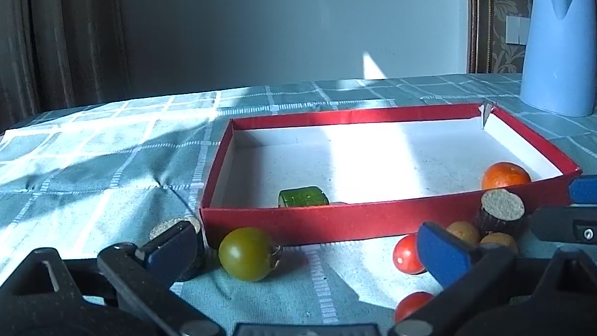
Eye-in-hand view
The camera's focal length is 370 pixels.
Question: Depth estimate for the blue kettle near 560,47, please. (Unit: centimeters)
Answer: 48 cm

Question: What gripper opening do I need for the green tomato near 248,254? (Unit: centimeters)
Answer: 4 cm

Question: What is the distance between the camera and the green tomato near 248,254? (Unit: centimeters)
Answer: 20 cm

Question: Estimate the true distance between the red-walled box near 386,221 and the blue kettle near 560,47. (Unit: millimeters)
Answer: 475 mm

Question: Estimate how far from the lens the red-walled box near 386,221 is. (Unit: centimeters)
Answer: 24 cm

